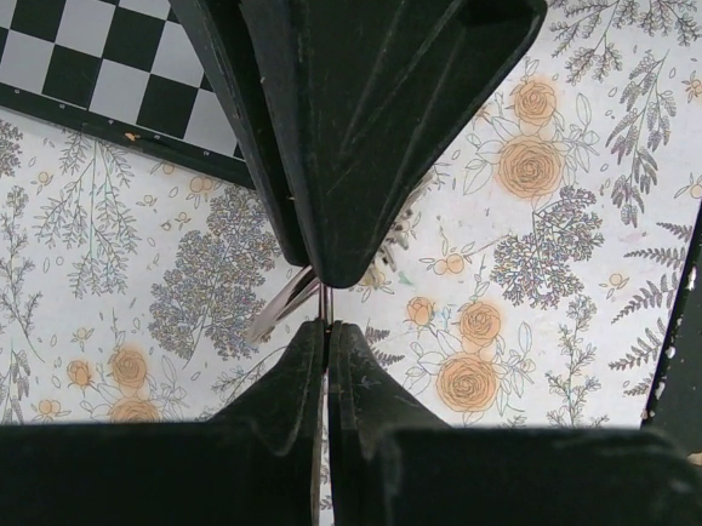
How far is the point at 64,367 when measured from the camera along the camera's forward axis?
377 mm

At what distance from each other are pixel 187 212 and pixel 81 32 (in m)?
0.138

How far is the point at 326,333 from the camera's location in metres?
0.132

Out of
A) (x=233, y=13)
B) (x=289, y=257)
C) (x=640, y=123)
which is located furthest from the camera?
(x=640, y=123)

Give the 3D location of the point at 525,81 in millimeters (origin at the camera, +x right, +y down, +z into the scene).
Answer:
(112, -117, 337)

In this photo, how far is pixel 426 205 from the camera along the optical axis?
1.136ft

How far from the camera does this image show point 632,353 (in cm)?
33.5

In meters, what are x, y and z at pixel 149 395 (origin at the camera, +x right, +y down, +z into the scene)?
(-0.145, 0.096, 0.371)

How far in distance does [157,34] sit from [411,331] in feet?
0.848

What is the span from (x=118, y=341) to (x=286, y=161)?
0.312 metres

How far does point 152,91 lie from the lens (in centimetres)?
34.2

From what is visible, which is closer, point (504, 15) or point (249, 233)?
point (504, 15)

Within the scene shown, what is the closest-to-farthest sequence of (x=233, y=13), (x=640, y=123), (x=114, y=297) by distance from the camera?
(x=233, y=13)
(x=640, y=123)
(x=114, y=297)

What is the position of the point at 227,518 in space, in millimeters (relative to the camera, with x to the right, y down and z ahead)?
(-8, 17, 35)

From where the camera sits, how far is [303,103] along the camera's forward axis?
102mm

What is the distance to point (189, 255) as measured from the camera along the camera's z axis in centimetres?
36.4

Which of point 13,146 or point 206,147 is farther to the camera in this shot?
point 13,146

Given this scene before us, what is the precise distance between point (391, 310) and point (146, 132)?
7.93 inches

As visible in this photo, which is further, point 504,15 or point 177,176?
point 177,176

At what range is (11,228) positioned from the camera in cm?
37.8

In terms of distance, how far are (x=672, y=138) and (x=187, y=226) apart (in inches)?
12.71

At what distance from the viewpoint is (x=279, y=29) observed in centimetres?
8.9

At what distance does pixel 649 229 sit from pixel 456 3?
0.287m
